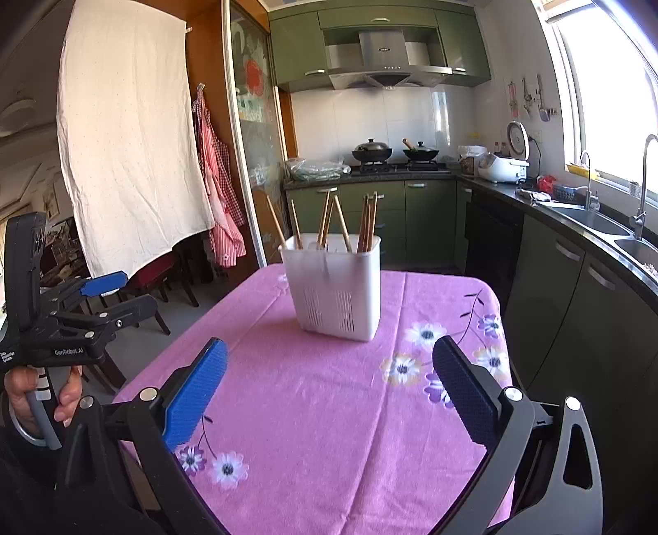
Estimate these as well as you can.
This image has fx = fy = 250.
- Is the surface at [165, 394] further back in the scene than the surface at [353, 364]?
[1] Yes
[2] No
- 2
- Estimate the distance between the camera and the surface at [237, 246].
[1] 1.36 metres
[2] 2.00 metres
- 1
- What is the distance between the camera and the surface at [307, 478]?
[1] 0.21 metres
[2] 0.13 metres
- 1
